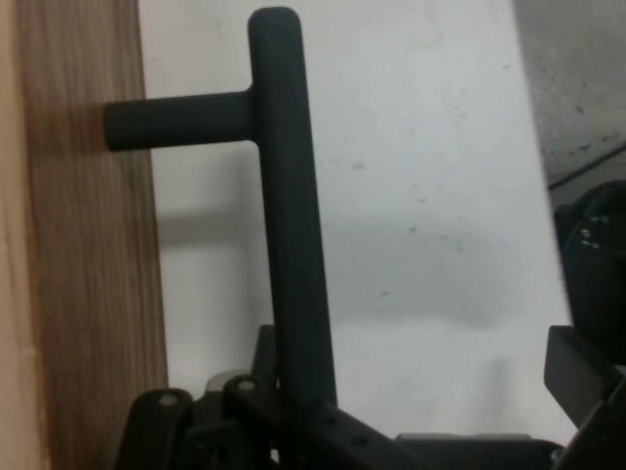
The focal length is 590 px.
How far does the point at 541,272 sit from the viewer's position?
238mm

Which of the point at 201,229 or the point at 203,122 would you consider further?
the point at 201,229

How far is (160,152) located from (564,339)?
0.163 metres

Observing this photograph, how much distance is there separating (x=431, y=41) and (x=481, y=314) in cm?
11.3

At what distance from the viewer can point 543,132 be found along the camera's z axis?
2.596 ft

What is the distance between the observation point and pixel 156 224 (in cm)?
23.4

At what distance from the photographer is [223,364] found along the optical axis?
0.233 metres

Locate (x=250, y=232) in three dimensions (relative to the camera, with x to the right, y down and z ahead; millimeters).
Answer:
(-25, -1, 238)

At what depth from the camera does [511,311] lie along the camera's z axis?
0.237m

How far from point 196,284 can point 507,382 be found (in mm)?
129

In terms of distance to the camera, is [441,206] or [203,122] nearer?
[203,122]

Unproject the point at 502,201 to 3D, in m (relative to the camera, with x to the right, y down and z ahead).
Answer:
(0.076, -0.013, 0.240)

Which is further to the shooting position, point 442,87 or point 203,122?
point 442,87

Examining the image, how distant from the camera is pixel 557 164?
2.577ft

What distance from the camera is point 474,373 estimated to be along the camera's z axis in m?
0.234

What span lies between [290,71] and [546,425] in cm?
17.7

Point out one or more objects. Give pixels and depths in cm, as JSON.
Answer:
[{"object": "black handle", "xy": [290, 216], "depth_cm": 13.2}]

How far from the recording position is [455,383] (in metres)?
0.234
